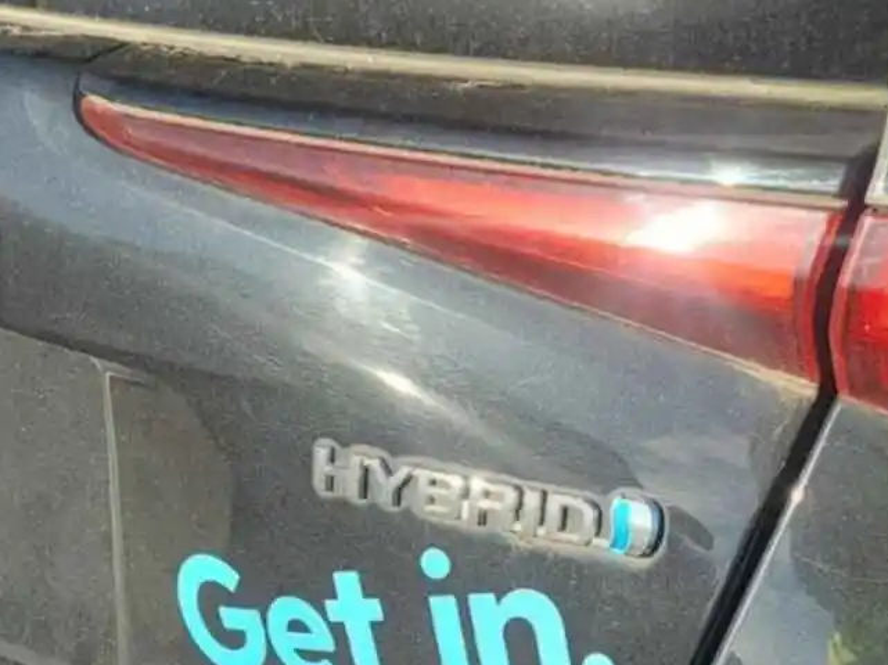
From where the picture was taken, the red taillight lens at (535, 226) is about 165.4 centimeters away.
